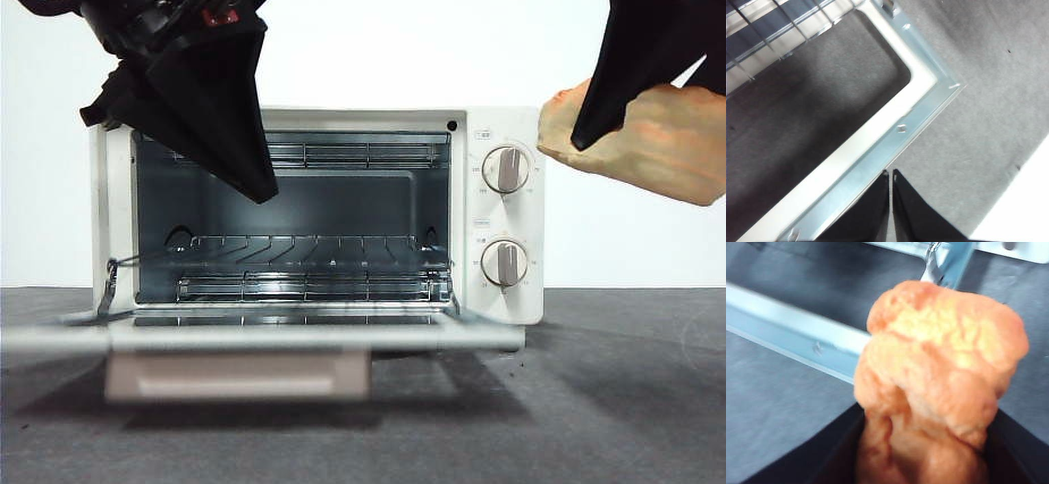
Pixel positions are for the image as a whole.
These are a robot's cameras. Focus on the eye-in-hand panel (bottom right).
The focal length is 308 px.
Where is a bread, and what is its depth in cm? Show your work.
Pixel: (937, 370)
Endpoints: (854, 379), (996, 411)
Apparent span = sqrt((996 - 854)^2 + (411 - 379)^2) = 146 px
Physical span ≈ 4.4 cm
Depth = focal length * physical span / apparent span = 308 * 4.4 / 146 = 9.3 cm
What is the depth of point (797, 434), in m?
0.280
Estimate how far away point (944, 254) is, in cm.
29.0
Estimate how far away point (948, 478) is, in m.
0.079
